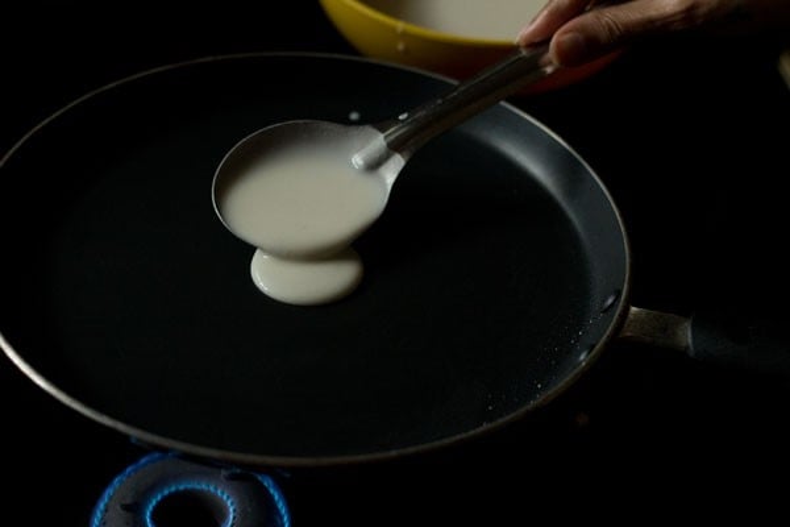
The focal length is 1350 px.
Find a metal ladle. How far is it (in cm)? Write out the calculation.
Location: (383, 138)
Edges: (217, 212), (554, 65)
Apparent size = sqrt((554 - 217)^2 + (212 - 65)^2) = 368 px
Real size ≈ 17.7 cm
Distance from the camera = focal length * real size / apparent size = 1350 * 17.7 / 368 = 64.9 cm
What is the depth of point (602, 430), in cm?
60.2
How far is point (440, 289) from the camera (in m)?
0.64
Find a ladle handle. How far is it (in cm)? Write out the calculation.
Location: (469, 98)
Edges: (387, 145), (548, 50)
Apparent size = sqrt((548 - 387)^2 + (145 - 50)^2) = 187 px
Real size ≈ 8.8 cm
Distance from the camera = focal length * real size / apparent size = 1350 * 8.8 / 187 = 63.5 cm
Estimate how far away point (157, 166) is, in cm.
68.0
